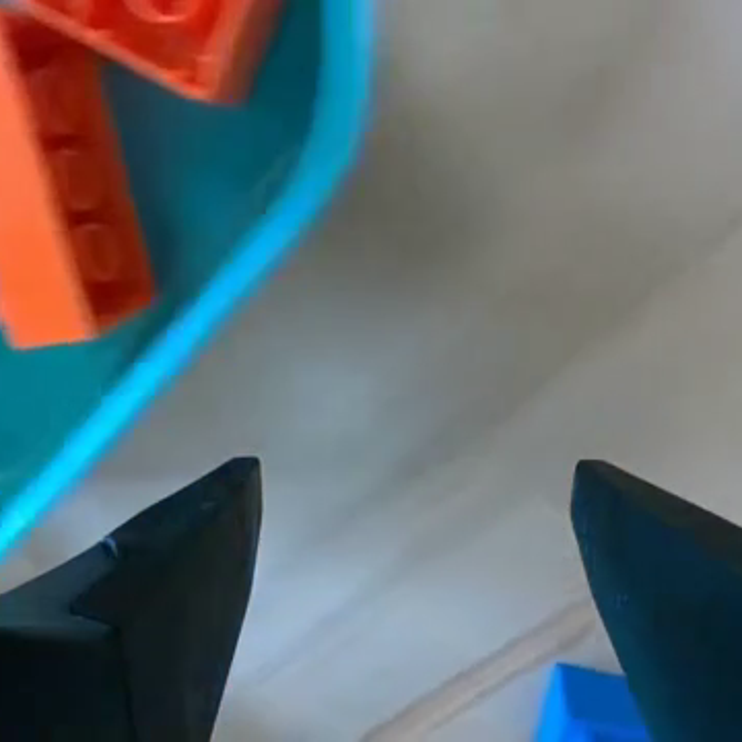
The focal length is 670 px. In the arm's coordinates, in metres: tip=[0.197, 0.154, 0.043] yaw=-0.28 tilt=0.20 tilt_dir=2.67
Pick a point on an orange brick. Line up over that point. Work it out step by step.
Orange brick: at (192, 42)
Where the gripper would land: (458, 376)
Offset right in the picture ≈ -0.054 m
Offset up in the picture ≈ 0.074 m
Picture right, in the arm's axes = (cos(yaw), sin(yaw)) = (cos(-0.28), sin(-0.28)) = (0.961, -0.276)
Picture up, in the arm's axes = (-sin(yaw), cos(yaw)) = (0.276, 0.961)
Move = offset right × picture right + offset up × picture up = -0.054 × (0.961, -0.276) + 0.074 × (0.276, 0.961) = (-0.031, 0.086) m
Target = tip + move = (0.197, 0.154) + (-0.031, 0.086) = (0.166, 0.240) m
Distance to move = √((-0.031)² + 0.086²) = 0.091 m
Lined up before the move (within 0.02 m)? 0.091 ≥ 0.02, so no
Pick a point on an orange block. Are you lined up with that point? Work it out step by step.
Orange block: at (5, 79)
Where the gripper would land: (458, 376)
Offset right in the picture ≈ -0.088 m
Offset up in the picture ≈ 0.067 m
Picture right, in the arm's axes = (cos(yaw), sin(yaw)) = (cos(-0.28), sin(-0.28)) = (0.961, -0.276)
Picture up, in the arm's axes = (-sin(yaw), cos(yaw)) = (0.276, 0.961)
Move = offset right × picture right + offset up × picture up = -0.088 × (0.961, -0.276) + 0.067 × (0.276, 0.961) = (-0.066, 0.089) m
Target = tip + move = (0.197, 0.154) + (-0.066, 0.089) = (0.131, 0.243) m
Distance to move = √((-0.066)² + 0.089²) = 0.111 m
Lined up (within 0.02 m)? 0.111 ≥ 0.02, so no
